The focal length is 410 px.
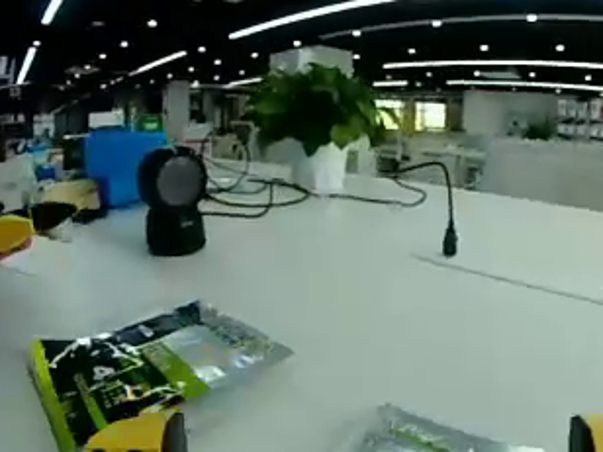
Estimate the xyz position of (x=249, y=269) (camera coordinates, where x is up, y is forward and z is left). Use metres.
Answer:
(-0.048, 0.466, 0.059)

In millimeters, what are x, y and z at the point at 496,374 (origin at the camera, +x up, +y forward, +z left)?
(-102, 244, -127)

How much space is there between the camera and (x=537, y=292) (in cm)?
37.0

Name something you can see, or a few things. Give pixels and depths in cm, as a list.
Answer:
- blue bin (116, 155): 72.7 cm
- gooseneck microphone (451, 243): 48.7 cm
- scanner (175, 202): 50.1 cm
- paper strip (547, 288): 37.7 cm

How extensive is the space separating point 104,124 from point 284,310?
24.61 inches

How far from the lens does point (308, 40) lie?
5512mm

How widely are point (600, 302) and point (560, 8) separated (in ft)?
16.133

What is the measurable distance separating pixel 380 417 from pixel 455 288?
22.3 centimetres

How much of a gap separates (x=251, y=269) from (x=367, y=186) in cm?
65.4

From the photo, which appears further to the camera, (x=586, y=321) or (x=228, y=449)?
(x=586, y=321)

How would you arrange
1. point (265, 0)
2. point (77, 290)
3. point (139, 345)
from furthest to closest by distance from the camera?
1. point (265, 0)
2. point (77, 290)
3. point (139, 345)

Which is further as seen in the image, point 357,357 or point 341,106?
point 341,106

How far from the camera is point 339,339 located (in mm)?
309

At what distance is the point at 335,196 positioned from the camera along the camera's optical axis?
0.933 metres

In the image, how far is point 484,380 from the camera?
23.8 centimetres

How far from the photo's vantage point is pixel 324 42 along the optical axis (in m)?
5.500

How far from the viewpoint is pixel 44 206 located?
0.341m

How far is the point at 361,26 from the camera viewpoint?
500.4 centimetres
